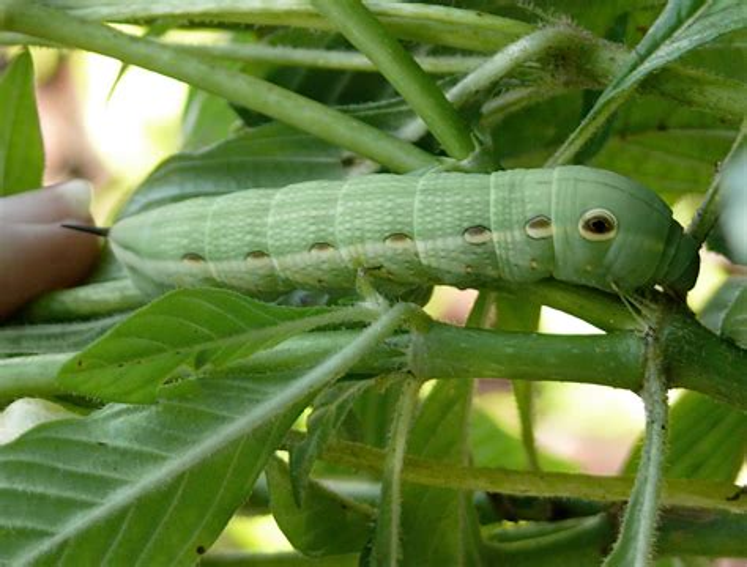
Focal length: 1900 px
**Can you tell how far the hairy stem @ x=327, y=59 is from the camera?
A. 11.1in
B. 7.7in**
A

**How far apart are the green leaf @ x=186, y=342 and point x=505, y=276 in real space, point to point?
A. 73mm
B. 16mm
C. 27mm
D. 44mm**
D

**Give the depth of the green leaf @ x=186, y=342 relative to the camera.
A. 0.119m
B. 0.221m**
B

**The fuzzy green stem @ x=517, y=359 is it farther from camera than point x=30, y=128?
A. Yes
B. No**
B

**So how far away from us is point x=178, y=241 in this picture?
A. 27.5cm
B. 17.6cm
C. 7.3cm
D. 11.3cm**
A

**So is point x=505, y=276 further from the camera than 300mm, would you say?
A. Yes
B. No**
B

